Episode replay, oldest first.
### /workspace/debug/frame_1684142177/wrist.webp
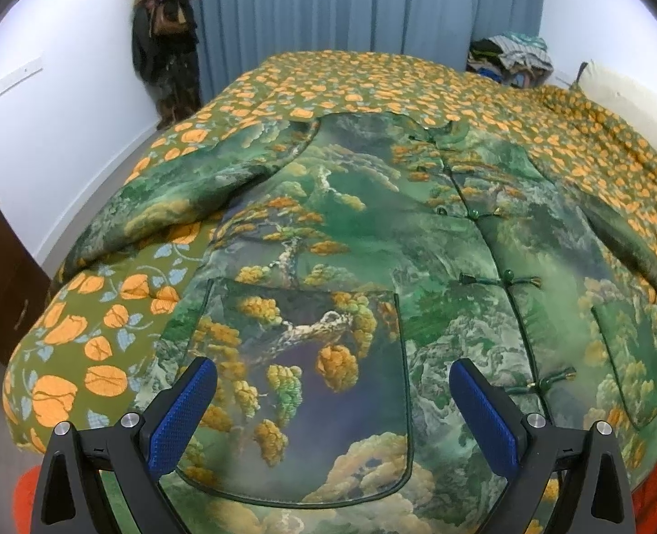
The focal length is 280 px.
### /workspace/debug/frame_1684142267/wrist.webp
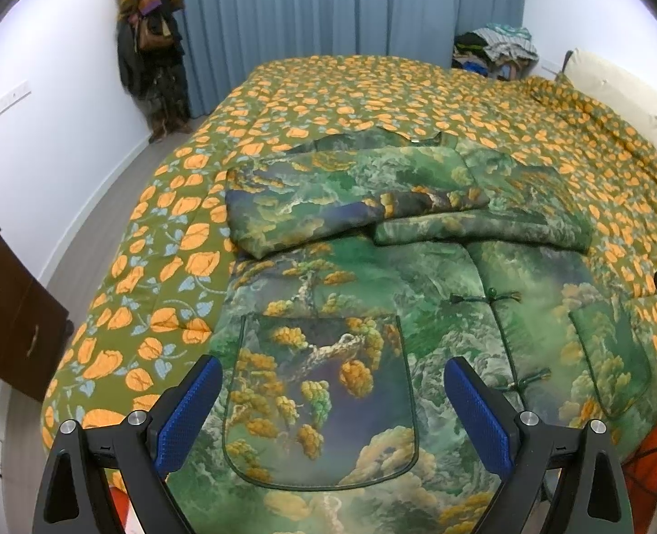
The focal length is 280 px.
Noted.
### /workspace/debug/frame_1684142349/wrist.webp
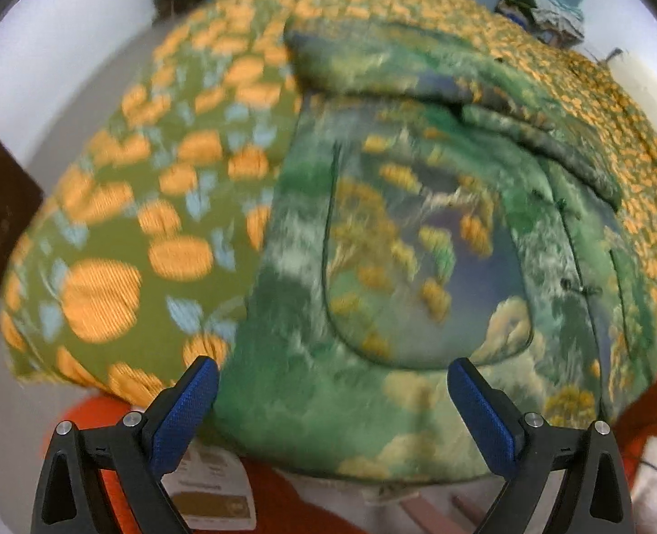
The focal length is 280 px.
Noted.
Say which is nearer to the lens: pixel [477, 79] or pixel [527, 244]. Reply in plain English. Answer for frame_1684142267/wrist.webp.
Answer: I'd say pixel [527, 244].
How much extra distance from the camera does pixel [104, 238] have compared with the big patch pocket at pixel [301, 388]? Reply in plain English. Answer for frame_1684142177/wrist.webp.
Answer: The gap is 4.2 in.
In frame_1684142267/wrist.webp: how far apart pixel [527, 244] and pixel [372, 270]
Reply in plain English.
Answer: Best guess: 8.5 in.
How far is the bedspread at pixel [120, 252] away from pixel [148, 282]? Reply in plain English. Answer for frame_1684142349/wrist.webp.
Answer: Approximately 1.2 in.
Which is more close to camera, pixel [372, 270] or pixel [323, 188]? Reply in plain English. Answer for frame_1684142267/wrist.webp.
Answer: The nearer one is pixel [372, 270].
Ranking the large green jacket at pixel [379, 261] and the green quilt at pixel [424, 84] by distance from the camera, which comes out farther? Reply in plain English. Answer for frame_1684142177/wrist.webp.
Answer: The green quilt is further.
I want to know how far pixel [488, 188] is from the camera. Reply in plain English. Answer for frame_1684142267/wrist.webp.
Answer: The depth is 13.8 in.
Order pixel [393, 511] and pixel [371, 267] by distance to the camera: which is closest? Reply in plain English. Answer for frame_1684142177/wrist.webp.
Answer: pixel [393, 511]
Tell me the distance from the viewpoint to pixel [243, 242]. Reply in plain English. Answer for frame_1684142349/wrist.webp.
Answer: I'd estimate 6.6 in.
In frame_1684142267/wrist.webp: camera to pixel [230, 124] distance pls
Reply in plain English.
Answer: 23.7 in, roughly.
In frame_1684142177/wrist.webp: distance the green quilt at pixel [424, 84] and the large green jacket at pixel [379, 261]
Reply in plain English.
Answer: About 36.4 in apart.
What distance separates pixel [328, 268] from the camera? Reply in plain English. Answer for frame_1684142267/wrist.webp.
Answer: Approximately 10.9 in.
